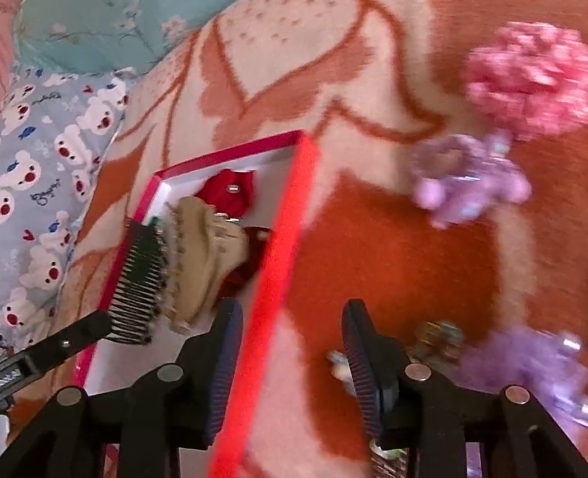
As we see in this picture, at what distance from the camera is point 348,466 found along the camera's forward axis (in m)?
0.16

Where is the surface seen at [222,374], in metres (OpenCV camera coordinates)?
(-0.019, 0.037, 0.088)

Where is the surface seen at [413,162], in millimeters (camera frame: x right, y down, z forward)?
(85, -54, 231)

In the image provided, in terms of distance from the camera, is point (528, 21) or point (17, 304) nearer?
point (528, 21)

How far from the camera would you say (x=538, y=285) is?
14.1 centimetres

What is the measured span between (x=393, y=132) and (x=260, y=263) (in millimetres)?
143

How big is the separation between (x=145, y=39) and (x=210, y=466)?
586 millimetres

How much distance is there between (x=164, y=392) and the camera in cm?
7.2

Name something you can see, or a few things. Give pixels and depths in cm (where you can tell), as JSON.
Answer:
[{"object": "purple flower scrunchie", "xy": [527, 367], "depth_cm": 10.5}, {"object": "bear-print pillow", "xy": [22, 204], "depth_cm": 40.7}, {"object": "bead chain", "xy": [437, 333]}, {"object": "lilac scrunchie", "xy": [465, 176], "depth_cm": 17.5}, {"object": "pink flower scrunchie", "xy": [533, 80], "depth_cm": 14.7}]

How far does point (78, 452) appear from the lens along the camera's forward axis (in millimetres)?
53

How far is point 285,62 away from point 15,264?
472 mm

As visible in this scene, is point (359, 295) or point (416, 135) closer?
point (359, 295)

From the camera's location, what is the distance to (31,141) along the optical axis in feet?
1.41

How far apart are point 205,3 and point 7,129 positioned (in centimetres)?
39.6

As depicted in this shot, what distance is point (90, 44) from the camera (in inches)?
18.89

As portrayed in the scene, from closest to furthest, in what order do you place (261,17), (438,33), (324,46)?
(438,33) < (324,46) < (261,17)

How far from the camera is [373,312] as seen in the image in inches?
7.85

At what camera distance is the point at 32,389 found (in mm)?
388
